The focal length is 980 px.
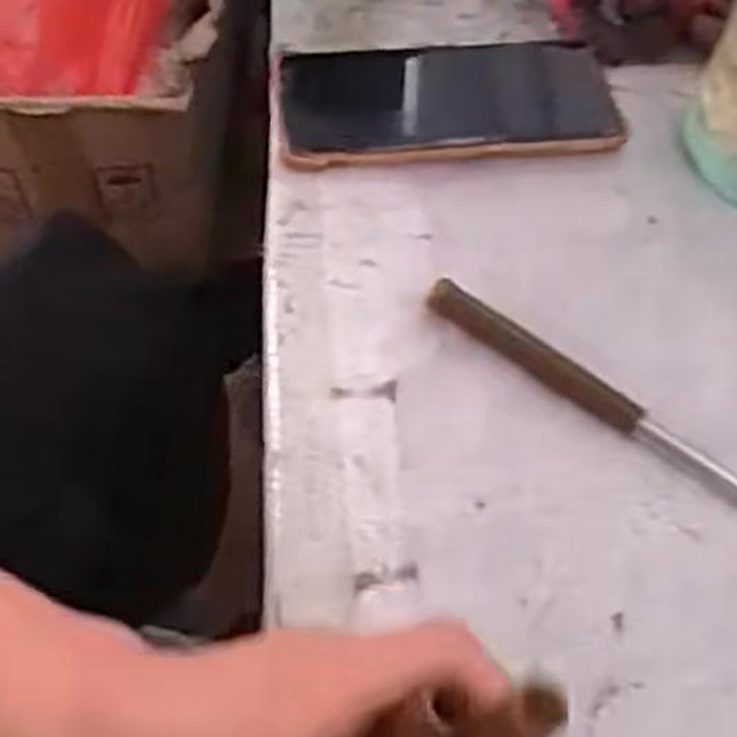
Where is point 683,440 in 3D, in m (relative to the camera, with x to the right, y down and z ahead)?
(0.120, 0.027, 0.376)

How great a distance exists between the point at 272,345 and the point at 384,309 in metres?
0.05

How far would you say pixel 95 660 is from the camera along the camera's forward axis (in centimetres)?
28.4

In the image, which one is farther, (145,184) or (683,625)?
(145,184)

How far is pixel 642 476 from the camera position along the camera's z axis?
1.217 feet

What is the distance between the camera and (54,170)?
66.8 centimetres

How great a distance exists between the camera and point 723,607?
343mm

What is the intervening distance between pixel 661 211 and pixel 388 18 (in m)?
0.20

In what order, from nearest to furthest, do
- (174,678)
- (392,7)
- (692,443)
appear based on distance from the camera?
(174,678) → (692,443) → (392,7)

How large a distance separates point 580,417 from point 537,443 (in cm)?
2.1

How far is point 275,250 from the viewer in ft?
1.40

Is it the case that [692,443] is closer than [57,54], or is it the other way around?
[692,443]

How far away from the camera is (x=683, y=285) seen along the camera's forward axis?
0.42 meters

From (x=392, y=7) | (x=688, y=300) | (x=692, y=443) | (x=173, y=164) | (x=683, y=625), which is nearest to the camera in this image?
(x=683, y=625)

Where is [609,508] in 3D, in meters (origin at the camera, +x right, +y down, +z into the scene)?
(0.089, 0.051, 0.363)

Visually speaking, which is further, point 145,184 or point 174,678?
point 145,184

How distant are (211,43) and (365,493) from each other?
0.40 m

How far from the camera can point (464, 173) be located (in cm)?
45.9

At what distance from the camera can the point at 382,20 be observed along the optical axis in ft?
1.74

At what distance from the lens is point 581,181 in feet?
1.50

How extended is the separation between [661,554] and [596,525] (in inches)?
0.96

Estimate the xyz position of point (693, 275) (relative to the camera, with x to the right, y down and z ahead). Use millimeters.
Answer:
(140, -40, 422)

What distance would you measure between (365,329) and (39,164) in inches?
14.33
